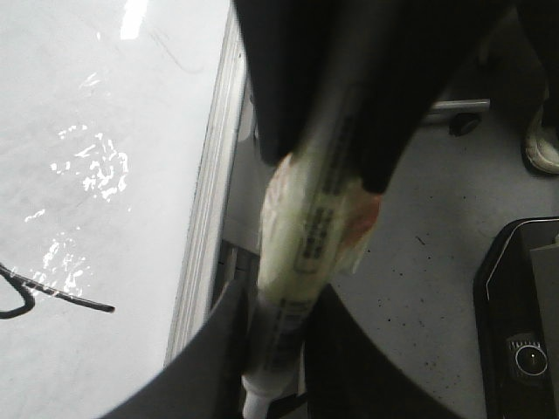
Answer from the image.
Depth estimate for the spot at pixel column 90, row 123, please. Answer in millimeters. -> 238 mm
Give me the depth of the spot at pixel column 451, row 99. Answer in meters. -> 1.112 m
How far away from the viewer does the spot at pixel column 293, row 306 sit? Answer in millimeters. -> 97 mm
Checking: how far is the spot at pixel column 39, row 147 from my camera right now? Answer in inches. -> 8.8 in
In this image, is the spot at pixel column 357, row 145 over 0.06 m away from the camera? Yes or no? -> yes
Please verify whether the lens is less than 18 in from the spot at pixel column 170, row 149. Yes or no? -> yes
